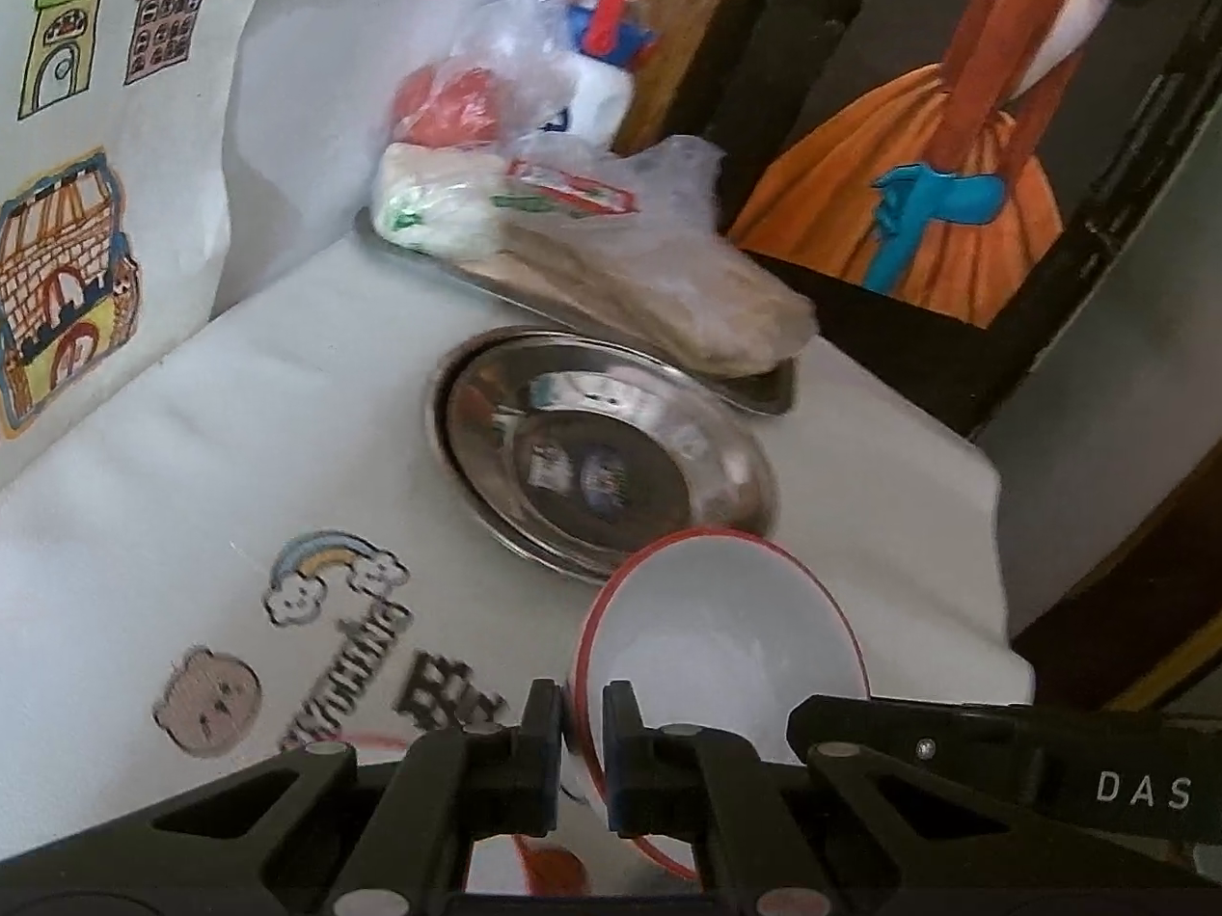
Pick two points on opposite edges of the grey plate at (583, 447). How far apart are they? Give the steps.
True size ≈ 16.4 cm
Edge pixels: (431, 393), (767, 530)
Size in the image = √((767 - 431)² + (530 - 393)²) = 363 px
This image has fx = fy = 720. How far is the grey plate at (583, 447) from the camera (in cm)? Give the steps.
Depth = focal length · true size / size in the image = 720 · 16.4 / 363 = 32.5 cm
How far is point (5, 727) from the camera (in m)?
0.174
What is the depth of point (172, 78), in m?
0.211
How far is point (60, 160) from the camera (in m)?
0.181
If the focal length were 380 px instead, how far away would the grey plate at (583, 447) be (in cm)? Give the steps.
Depth = focal length · true size / size in the image = 380 · 16.4 / 363 = 17.2 cm
